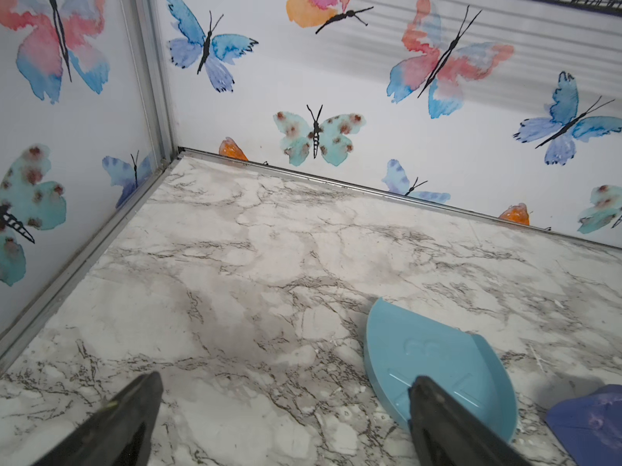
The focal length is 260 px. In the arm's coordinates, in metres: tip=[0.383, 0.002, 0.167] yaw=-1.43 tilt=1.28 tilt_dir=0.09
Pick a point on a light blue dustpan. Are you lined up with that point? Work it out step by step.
Light blue dustpan: at (429, 362)
Spot straight below the gripper: (251, 461)
Offset right in the image: about 0.175 m
Offset up in the image: about 0.075 m
Image right, in the arm's axes = (cos(yaw), sin(yaw)) = (cos(-1.43), sin(-1.43)) = (0.140, -0.990)
Image up, in the arm's axes = (-sin(yaw), cos(yaw)) = (0.990, 0.140)
Move = offset right * image right + offset up * image up = 0.175 * (0.140, -0.990) + 0.075 * (0.990, 0.140) = (0.099, -0.163) m
Goal = tip + move = (0.383, 0.002) + (0.099, -0.163) = (0.482, -0.161) m
Distance to move = sqrt(0.099^2 + (-0.163)^2) = 0.191 m
Lined up (within 0.02 m)? 0.191 >= 0.02, so no
